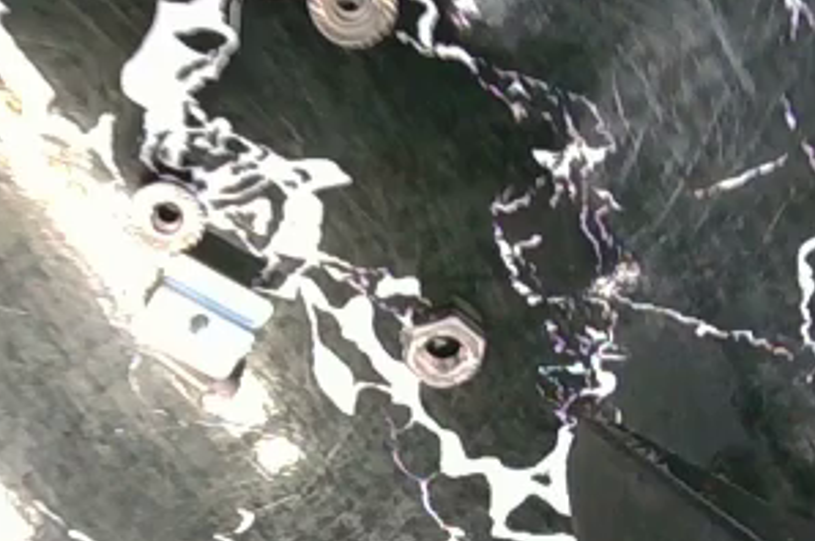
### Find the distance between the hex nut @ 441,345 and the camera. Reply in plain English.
Measured from the camera, the hex nut @ 441,345 is 201 mm away.

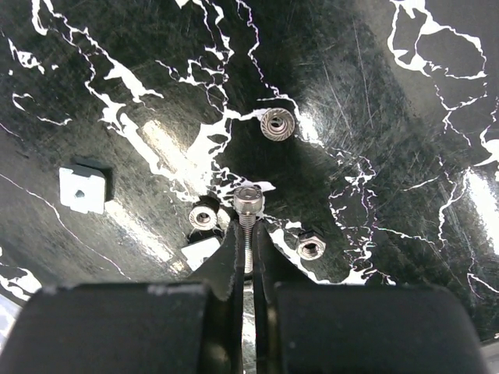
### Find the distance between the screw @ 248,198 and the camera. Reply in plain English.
Measured from the camera, the screw @ 248,198 is 136 mm away.

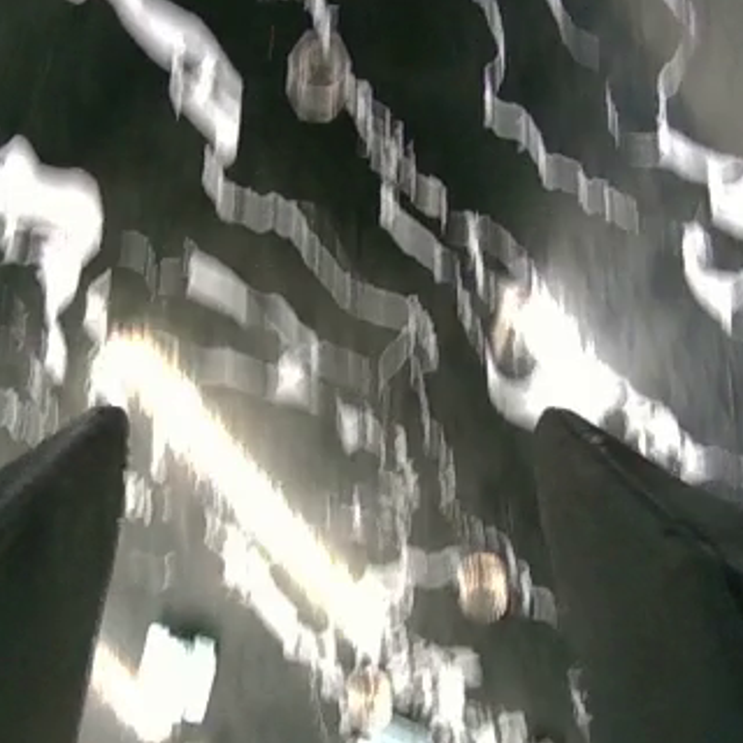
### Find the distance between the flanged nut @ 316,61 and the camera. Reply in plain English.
Measured from the camera, the flanged nut @ 316,61 is 209 mm away.

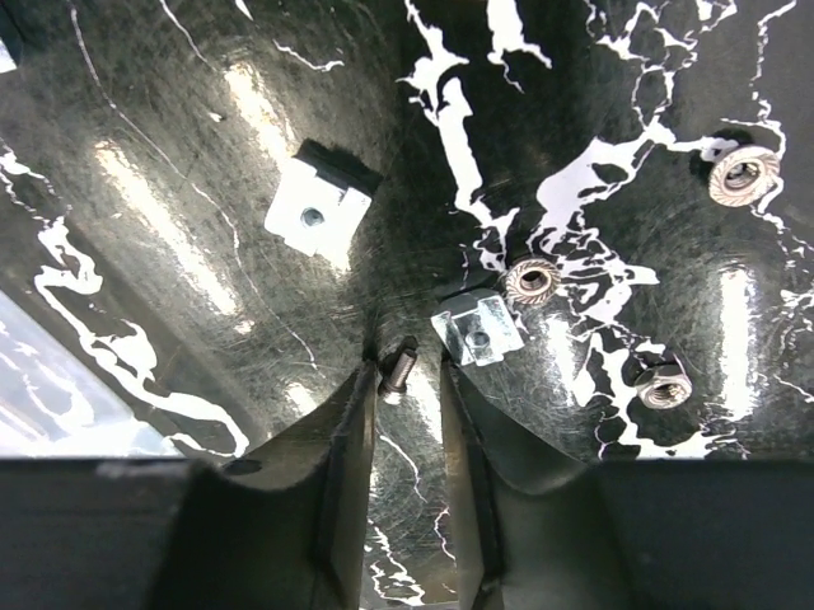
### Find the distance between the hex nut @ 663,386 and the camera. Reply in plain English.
Measured from the camera, the hex nut @ 663,386 is 148 mm away.

